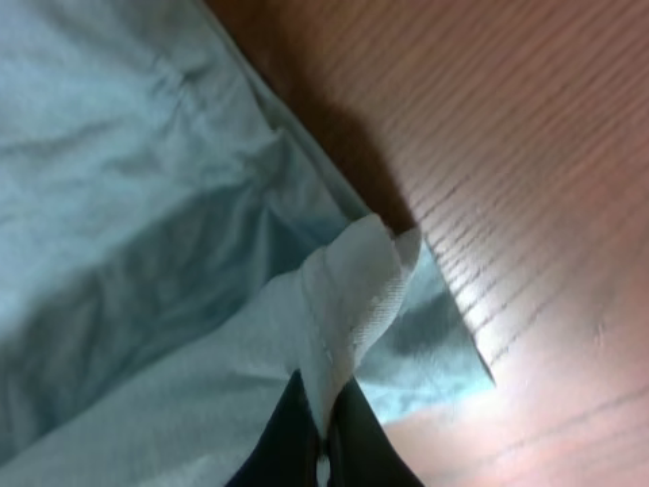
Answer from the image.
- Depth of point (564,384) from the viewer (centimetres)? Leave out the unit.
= 19
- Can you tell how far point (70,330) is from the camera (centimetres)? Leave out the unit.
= 17
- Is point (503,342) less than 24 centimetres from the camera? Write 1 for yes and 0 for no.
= 1
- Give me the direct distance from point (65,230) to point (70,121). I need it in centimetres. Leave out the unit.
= 4
